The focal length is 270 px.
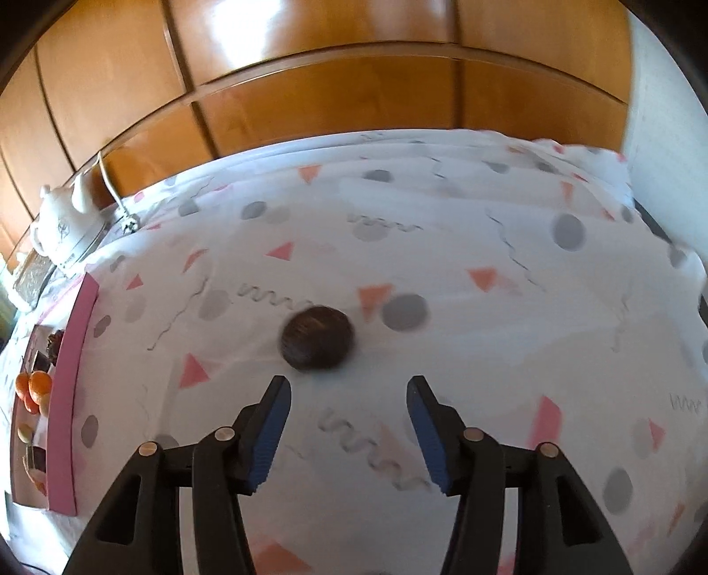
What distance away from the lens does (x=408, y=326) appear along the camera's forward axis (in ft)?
0.548

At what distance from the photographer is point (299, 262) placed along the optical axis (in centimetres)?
21.8

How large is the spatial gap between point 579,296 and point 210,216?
0.379 m

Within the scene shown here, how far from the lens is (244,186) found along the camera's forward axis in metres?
0.272

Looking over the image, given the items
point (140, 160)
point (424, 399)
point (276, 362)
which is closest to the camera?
point (424, 399)

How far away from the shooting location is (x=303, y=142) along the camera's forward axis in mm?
336

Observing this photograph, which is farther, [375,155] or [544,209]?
[375,155]

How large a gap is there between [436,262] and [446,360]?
82 millimetres

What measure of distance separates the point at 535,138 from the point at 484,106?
109 millimetres

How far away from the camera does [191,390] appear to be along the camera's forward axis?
0.156 metres

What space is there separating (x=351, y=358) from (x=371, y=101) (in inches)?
13.76

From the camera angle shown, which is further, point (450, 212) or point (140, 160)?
point (140, 160)

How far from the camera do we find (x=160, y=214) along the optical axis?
33.2 centimetres

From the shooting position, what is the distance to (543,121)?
271mm

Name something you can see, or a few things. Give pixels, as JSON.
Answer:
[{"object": "pink tray", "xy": [73, 376]}]

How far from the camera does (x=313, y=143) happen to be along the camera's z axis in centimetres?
33.4

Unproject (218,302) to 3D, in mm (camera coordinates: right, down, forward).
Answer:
(-105, -5, 204)

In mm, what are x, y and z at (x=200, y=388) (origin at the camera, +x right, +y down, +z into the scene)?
(-98, 53, 156)
